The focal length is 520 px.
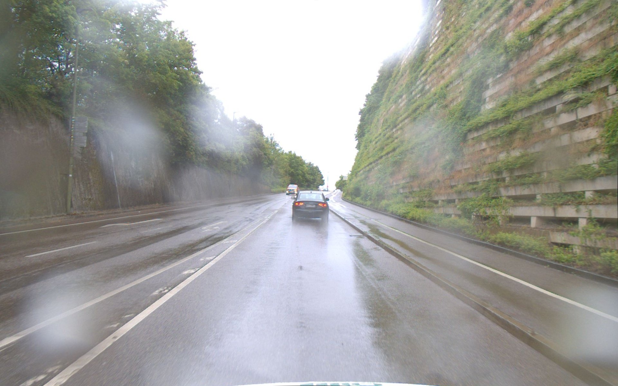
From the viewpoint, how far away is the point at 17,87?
19437 millimetres

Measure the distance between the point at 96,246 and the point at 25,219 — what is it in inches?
267

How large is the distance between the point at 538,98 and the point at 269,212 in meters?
18.0

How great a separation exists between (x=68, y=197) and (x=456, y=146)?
16.3 metres

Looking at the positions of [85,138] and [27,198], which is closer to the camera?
[27,198]

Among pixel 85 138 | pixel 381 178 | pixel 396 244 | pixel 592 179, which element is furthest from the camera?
pixel 381 178

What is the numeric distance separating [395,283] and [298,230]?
35.6 ft

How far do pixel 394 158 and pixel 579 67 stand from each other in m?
21.8

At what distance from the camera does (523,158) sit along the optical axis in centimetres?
1510

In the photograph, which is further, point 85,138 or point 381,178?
point 381,178

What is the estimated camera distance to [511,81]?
1893cm

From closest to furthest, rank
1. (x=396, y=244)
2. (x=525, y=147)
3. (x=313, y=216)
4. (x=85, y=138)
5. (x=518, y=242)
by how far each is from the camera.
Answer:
(x=518, y=242), (x=396, y=244), (x=525, y=147), (x=85, y=138), (x=313, y=216)

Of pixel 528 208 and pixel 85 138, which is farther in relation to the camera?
pixel 85 138

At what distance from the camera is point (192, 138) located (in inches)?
1374

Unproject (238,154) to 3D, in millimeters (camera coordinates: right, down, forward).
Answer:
(-6809, -3018, 46953)

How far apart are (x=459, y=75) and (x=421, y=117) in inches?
222

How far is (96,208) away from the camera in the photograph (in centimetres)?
2309

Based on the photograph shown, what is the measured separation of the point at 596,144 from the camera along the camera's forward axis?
38.7 ft

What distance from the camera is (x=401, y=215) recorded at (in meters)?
27.1

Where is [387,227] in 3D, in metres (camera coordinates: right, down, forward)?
(2.93, 1.43, 20.79)

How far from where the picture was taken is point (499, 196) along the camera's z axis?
687 inches

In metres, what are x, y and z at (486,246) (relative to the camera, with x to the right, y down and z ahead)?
(4.65, 1.47, 14.03)

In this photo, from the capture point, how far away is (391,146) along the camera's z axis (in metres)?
38.5
